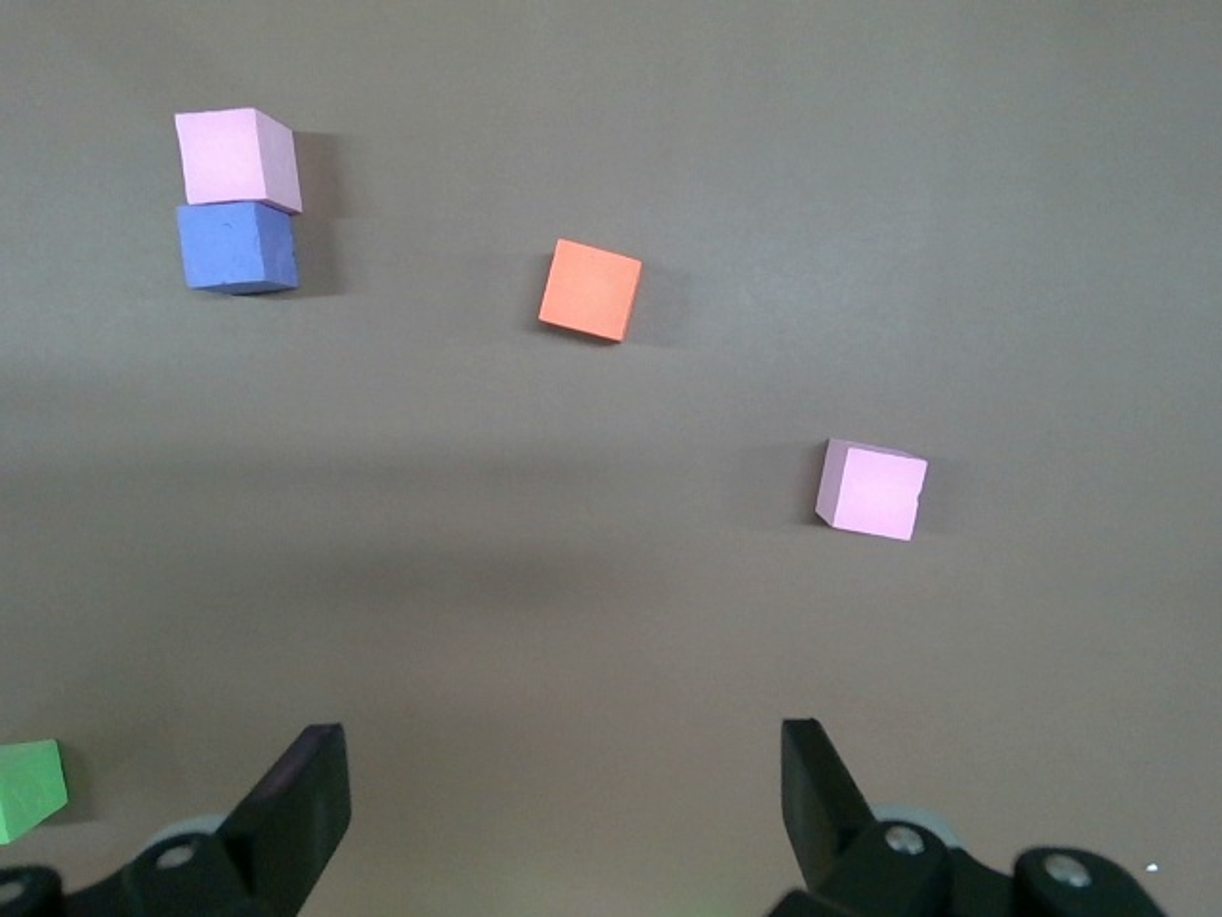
The span of the orange cube from edge to edge is 6.2 cm.
The 3D distance between the orange cube near (592, 281) and the pink block near (239, 157) comes to 26.7 cm.
